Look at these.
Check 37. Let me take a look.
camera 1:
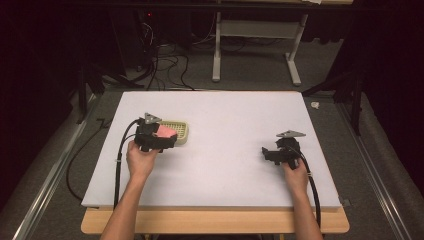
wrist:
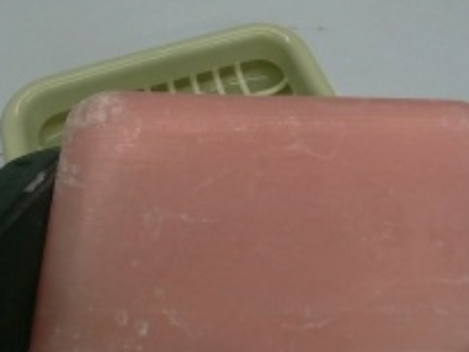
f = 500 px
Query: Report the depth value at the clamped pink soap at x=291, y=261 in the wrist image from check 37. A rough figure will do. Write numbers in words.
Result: Three inches.
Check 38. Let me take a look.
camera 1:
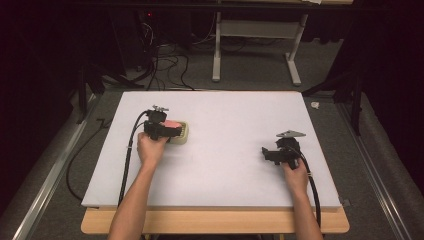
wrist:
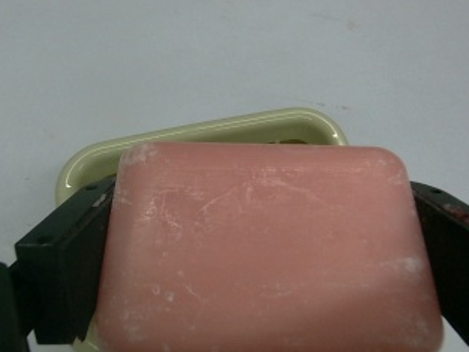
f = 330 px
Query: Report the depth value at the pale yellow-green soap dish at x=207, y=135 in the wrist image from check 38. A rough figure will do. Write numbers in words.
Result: Five inches.
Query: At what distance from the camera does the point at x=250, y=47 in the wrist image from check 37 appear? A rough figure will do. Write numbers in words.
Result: Eight inches.
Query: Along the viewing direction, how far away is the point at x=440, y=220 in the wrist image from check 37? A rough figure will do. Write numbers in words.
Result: Three inches.
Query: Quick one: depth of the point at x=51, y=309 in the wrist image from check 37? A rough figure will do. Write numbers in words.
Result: Three inches.
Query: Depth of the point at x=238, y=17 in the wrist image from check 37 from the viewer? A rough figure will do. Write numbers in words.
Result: Ten inches.
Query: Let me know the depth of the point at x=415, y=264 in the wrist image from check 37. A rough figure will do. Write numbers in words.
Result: Three inches.
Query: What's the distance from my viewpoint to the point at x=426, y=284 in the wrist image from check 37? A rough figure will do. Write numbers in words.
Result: Three inches.
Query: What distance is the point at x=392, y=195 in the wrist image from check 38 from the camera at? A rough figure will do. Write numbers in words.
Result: Three inches.
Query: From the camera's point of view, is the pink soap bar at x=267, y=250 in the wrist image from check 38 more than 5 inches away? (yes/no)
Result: No.
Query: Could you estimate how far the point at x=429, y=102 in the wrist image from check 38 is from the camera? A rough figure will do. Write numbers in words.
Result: Eight inches.
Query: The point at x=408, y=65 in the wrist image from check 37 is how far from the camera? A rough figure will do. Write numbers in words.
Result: Nine inches.
